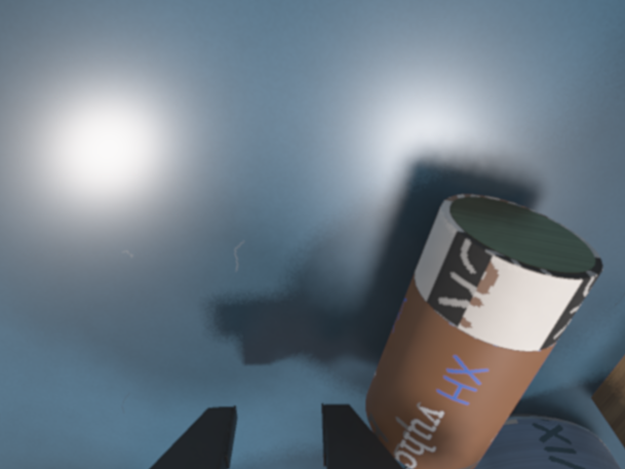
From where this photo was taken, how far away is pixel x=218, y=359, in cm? I'd estimate 13 cm.
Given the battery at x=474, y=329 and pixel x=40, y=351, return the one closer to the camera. The battery at x=474, y=329 is closer.
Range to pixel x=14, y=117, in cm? Maybe 10 cm.
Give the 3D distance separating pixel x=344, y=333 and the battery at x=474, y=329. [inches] Around 2 in.
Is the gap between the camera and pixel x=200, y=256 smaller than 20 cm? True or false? true
